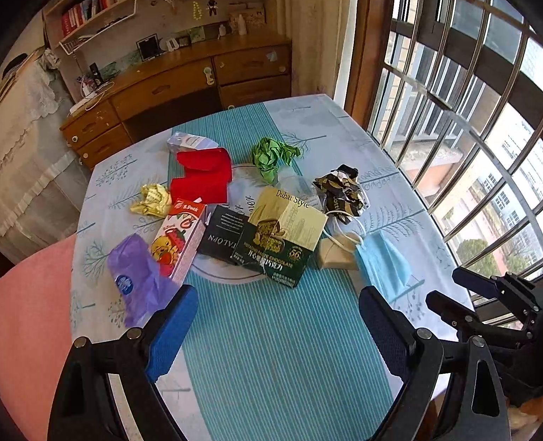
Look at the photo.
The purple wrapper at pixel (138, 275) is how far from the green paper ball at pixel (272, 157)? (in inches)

10.8 inches

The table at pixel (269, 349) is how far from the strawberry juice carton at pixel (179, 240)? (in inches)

7.5 inches

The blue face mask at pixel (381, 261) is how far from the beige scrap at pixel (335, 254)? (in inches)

2.7 inches

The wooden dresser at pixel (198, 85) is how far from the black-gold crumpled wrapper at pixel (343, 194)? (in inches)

33.9 inches

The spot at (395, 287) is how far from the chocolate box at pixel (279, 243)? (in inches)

6.8 inches

